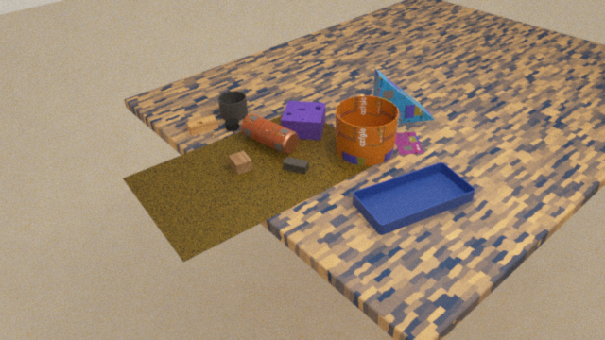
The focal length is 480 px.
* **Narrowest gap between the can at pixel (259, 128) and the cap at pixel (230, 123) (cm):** 3.5
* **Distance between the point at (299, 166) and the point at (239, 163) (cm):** 12.4
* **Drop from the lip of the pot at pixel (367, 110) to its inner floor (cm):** 9.1
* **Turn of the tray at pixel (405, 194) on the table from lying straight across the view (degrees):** 25
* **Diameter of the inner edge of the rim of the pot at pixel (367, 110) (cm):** 12.8
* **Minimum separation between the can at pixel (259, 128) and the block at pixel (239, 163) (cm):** 5.5
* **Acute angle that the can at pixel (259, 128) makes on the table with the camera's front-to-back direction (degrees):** 49
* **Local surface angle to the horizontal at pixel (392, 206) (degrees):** 0
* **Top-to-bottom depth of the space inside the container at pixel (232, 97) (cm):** 4.6
